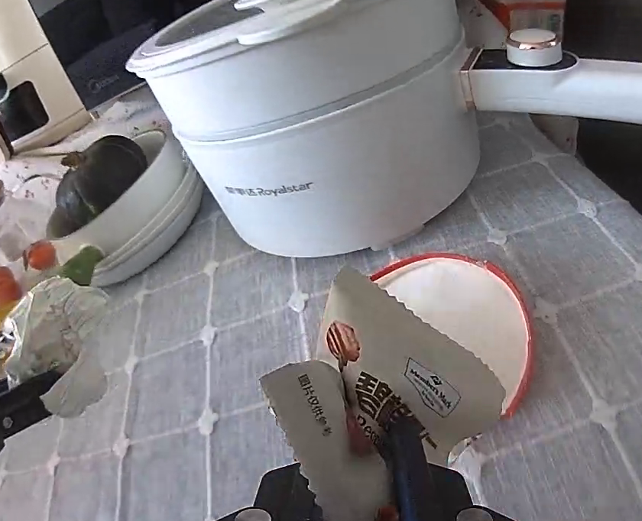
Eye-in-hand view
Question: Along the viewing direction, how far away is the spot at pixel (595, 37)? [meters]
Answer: Its depth is about 0.479 m.

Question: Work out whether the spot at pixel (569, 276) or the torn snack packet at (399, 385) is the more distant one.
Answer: Looks like the spot at pixel (569, 276).

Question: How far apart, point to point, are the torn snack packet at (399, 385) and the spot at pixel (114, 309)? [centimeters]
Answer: ~34.1 cm

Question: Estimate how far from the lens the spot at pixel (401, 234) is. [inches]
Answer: Roughly 12.4 in from the viewpoint.

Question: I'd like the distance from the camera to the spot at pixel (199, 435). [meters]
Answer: 0.268 m from the camera.

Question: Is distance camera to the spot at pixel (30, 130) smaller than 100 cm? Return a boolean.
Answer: True

